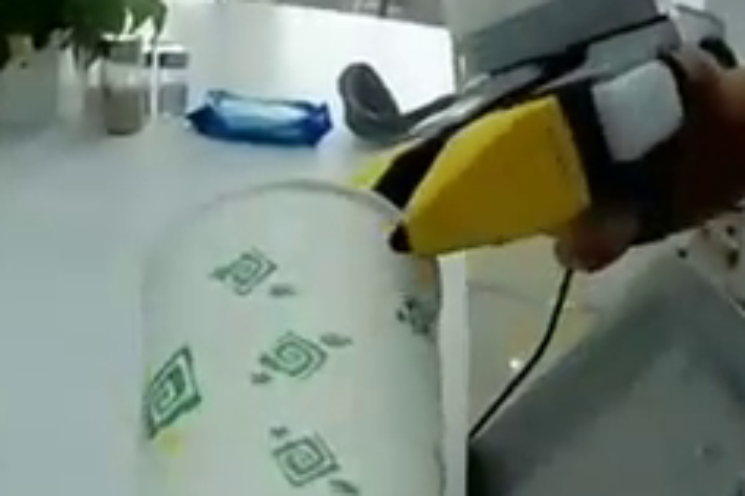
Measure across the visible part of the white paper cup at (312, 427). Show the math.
Physical size ≈ 5.3 cm
Edges: (144, 420), (442, 434)
Size in the image = sqrt((442 - 144)^2 + (434 - 420)^2) = 298 px
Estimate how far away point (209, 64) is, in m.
1.148
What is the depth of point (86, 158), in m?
0.739
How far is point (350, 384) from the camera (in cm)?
11.0
